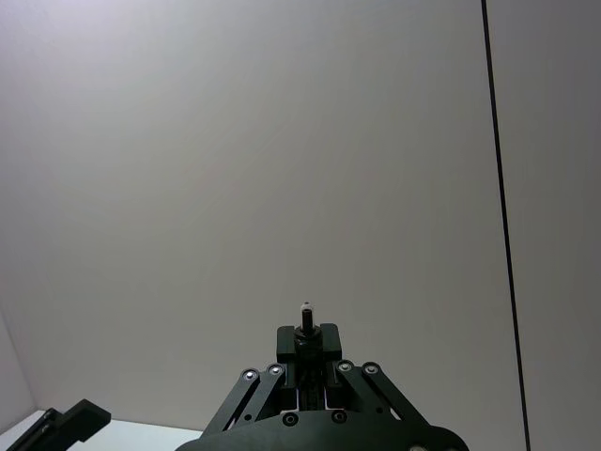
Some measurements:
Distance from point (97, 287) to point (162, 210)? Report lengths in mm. About 232 mm.
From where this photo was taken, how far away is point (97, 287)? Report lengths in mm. Roughly 678 mm.
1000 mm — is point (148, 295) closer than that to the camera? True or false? true
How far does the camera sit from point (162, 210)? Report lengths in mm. It's roughly 580 mm from the lens.
